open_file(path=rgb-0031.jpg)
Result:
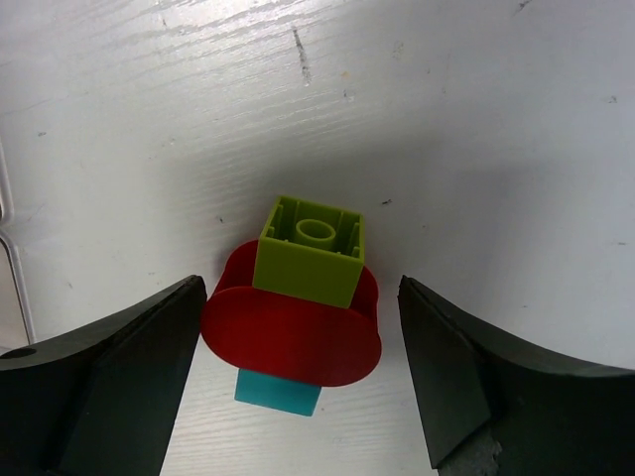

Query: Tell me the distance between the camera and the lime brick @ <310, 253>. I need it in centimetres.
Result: 11.4
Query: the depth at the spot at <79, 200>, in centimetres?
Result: 14.9
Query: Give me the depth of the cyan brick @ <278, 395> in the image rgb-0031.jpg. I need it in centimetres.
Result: 14.7
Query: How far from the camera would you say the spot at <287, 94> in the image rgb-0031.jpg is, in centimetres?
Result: 12.2
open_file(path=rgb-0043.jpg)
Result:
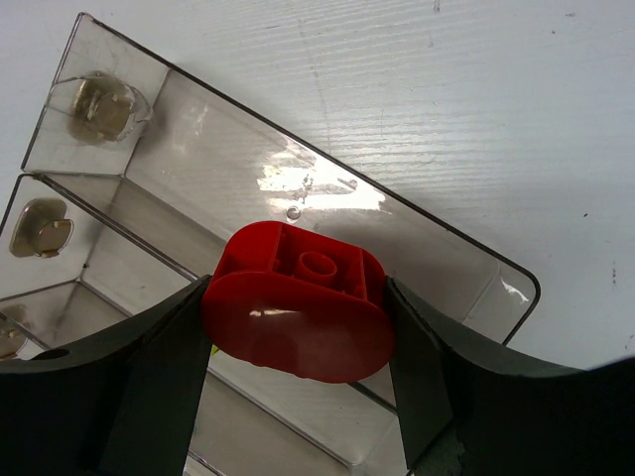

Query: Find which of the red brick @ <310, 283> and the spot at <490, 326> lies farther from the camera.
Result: spot at <490, 326>
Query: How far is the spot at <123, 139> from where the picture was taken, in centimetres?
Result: 22.8
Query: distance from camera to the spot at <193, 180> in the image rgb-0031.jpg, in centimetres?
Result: 14.0
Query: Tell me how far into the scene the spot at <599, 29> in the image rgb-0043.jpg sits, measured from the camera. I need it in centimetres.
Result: 18.5
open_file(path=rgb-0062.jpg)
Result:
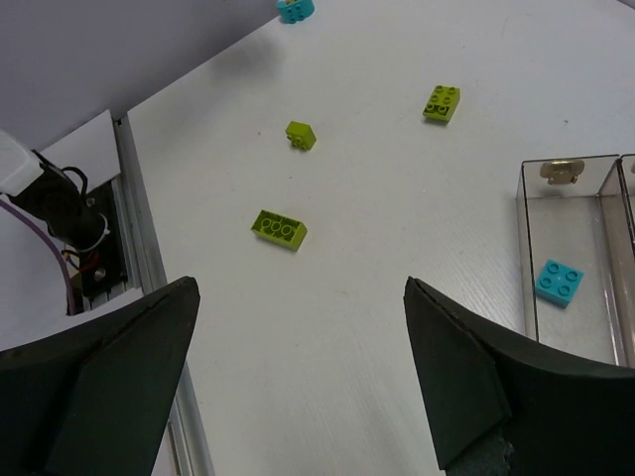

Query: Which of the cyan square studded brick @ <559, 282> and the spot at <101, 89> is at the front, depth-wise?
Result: cyan square studded brick @ <559, 282>
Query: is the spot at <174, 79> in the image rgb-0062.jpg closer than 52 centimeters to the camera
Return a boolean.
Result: False
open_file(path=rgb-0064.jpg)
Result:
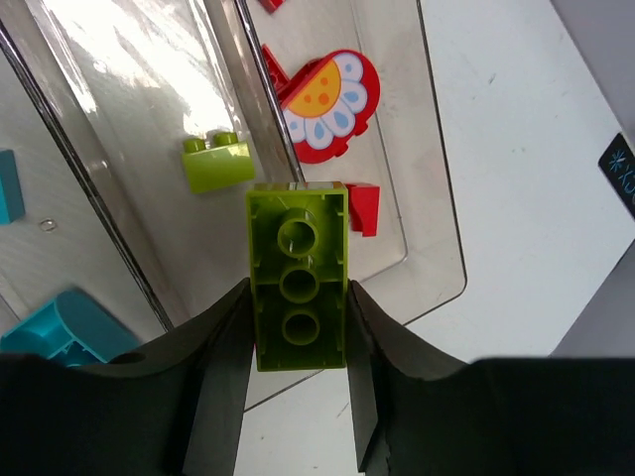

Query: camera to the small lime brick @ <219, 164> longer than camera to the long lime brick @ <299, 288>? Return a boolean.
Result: True
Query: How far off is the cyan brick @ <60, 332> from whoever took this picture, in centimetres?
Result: 18.1
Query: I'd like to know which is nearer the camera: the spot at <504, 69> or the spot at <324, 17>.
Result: spot at <324, 17>
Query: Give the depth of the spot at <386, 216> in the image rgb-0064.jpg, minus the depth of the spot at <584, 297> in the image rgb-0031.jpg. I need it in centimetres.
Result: 11.8
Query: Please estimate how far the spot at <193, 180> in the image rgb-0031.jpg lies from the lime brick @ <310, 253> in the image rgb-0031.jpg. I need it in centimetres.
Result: 5.6
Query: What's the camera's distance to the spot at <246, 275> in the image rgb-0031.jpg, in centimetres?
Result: 13.9
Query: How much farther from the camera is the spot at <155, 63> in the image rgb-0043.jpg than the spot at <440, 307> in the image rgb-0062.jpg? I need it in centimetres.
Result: 10.7
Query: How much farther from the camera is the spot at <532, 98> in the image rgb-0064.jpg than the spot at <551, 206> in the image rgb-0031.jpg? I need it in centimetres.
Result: 15.2
